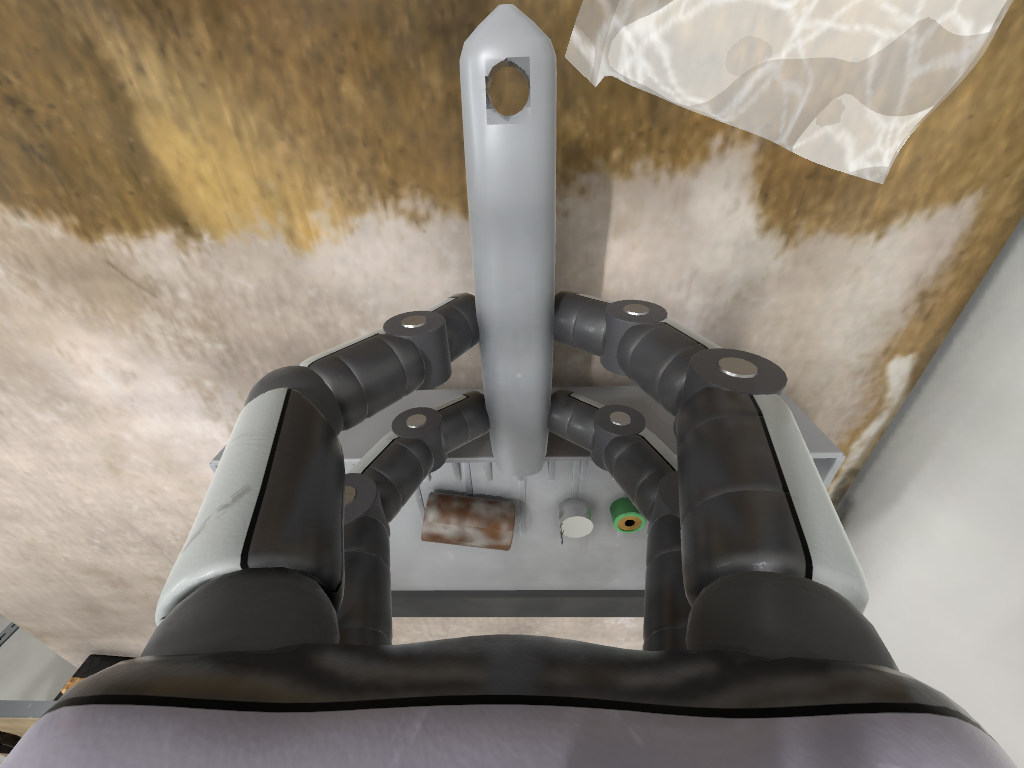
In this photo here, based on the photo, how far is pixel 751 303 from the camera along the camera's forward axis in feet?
0.545

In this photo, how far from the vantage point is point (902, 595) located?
19.9 cm

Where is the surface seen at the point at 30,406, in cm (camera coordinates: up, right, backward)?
(-1.2, -24.7, -20.2)

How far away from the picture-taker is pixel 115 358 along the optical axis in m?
0.186

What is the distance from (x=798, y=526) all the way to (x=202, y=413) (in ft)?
0.815

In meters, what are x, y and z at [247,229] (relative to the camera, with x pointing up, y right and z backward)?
(0.060, -0.102, -0.153)

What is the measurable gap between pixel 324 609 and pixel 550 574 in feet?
0.822

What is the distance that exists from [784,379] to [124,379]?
0.267 meters

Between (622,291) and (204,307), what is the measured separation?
17.9 centimetres

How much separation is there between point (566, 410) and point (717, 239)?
0.091m

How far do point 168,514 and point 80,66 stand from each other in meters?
0.233

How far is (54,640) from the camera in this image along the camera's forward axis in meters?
0.343

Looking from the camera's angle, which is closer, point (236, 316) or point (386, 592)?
point (386, 592)

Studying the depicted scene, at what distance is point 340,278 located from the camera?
6.42 inches

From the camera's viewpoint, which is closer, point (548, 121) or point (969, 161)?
point (548, 121)

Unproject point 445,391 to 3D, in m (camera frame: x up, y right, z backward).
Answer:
(-0.004, -0.032, -0.189)

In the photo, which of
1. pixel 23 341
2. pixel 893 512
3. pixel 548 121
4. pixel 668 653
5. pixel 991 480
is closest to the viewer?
pixel 668 653

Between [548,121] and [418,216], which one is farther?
[418,216]

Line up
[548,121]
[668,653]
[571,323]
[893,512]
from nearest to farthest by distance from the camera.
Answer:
[668,653] → [548,121] → [571,323] → [893,512]

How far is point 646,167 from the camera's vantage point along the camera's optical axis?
13.9cm

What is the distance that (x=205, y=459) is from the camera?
221 mm

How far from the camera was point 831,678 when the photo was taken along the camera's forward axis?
3.2 centimetres

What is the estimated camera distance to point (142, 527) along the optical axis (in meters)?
0.255
